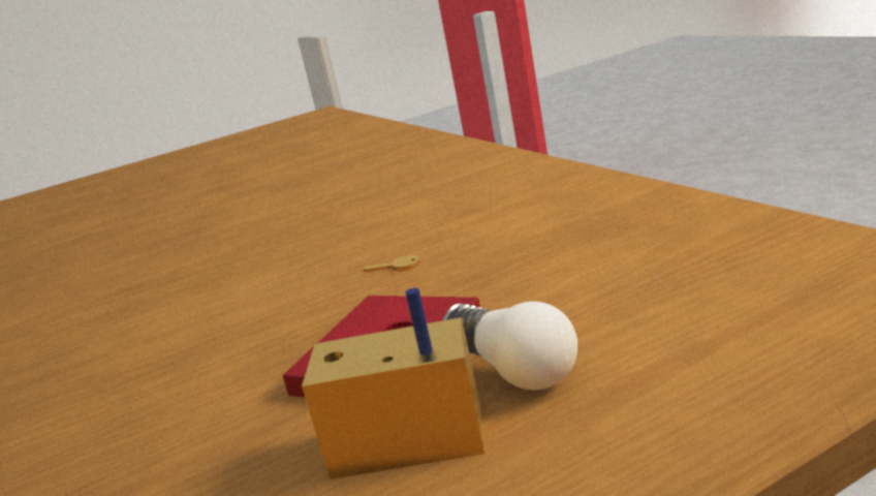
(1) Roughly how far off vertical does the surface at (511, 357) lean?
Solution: 15°
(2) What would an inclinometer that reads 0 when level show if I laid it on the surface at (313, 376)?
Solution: 0°
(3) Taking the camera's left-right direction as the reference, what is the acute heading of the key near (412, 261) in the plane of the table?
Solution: 14°
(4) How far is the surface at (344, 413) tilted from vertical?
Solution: 0°
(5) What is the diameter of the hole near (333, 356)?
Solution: 1.0 centimetres
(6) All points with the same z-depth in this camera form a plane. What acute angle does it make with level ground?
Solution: 69°
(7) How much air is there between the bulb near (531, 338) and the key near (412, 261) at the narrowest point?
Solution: 14.9 centimetres
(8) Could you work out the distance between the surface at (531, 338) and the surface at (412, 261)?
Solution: 22.5 centimetres
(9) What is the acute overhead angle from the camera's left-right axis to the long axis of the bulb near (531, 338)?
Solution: 44°
